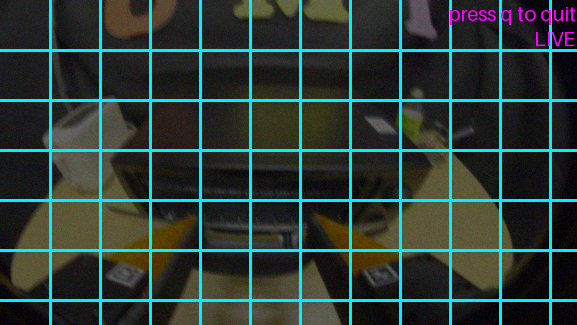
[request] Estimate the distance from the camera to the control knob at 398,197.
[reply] 189 mm
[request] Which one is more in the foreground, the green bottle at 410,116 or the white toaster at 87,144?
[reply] the white toaster
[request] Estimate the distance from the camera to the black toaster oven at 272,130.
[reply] 201 mm
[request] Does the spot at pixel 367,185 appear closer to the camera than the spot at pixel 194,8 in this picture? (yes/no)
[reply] yes
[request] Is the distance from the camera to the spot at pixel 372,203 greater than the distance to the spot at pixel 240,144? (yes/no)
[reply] yes
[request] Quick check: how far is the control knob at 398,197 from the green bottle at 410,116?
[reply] 293 mm
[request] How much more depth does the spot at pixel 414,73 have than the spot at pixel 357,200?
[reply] 399 mm
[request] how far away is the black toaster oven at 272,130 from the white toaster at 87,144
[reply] 353 mm
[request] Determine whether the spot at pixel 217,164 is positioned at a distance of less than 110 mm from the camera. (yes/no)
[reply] no
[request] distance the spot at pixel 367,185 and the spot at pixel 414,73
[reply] 697 mm
